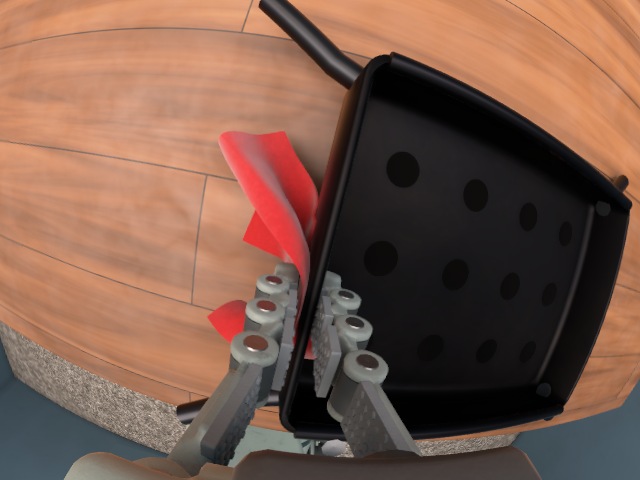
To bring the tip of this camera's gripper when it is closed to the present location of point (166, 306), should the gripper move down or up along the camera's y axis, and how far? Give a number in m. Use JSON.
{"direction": "down", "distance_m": 0.028}

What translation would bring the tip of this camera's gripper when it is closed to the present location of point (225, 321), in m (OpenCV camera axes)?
(-0.045, 0.015, 0.010)

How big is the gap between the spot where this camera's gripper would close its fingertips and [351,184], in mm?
71

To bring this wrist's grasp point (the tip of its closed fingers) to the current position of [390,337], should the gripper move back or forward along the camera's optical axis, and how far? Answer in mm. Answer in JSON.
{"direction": "forward", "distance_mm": 41}

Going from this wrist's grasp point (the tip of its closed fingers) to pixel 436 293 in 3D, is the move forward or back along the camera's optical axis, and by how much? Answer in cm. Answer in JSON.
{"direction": "forward", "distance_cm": 4.1}

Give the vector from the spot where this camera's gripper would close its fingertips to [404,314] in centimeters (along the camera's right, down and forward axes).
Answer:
(6.3, 1.8, 4.0)

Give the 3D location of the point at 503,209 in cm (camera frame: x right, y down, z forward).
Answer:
(13.1, -2.2, 18.6)

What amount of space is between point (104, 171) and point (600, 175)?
0.380 meters

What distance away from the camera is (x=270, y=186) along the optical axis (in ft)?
0.474

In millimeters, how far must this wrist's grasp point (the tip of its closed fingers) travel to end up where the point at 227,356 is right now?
150

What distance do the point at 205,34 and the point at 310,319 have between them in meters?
0.210

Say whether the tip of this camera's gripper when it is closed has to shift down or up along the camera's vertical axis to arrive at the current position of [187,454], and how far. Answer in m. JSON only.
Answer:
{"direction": "down", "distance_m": 0.017}

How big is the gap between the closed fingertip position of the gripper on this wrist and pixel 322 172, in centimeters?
10.1

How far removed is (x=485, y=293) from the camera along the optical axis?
0.638 feet

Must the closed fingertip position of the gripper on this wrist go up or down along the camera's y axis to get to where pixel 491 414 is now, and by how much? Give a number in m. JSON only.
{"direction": "down", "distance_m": 0.103}

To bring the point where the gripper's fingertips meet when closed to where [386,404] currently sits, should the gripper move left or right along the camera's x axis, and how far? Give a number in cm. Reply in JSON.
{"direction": "right", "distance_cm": 2.6}

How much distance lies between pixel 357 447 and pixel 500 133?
0.182 metres

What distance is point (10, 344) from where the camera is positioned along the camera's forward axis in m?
1.134

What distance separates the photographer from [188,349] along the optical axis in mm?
249

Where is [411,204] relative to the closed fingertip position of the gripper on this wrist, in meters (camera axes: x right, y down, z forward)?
(0.063, -0.052, 0.029)
